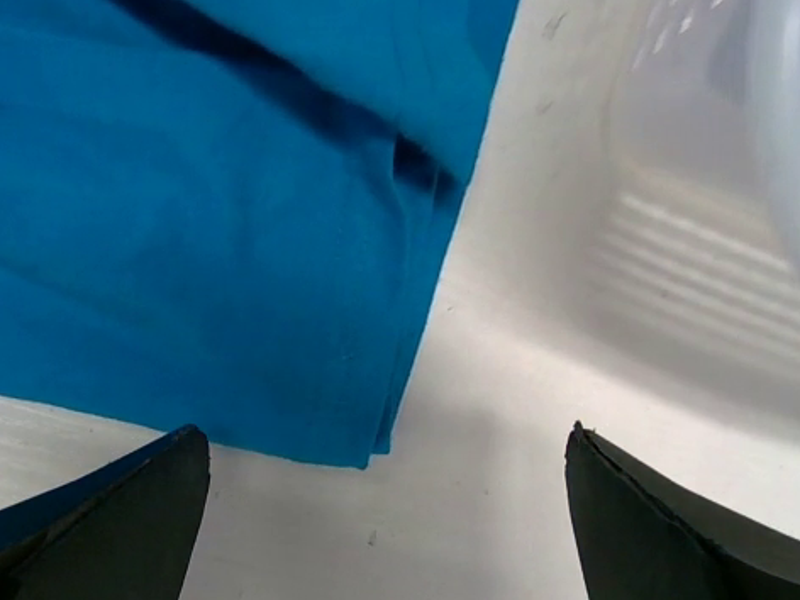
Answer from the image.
Q1. To grab the blue cloth located at (170,177), do I steer left or right?
A1. Left

Q2. Estimate how much forward motion is left before the fingertips come level with the blue cloth located at (170,177). In inches, please.
A2. 2.1 inches

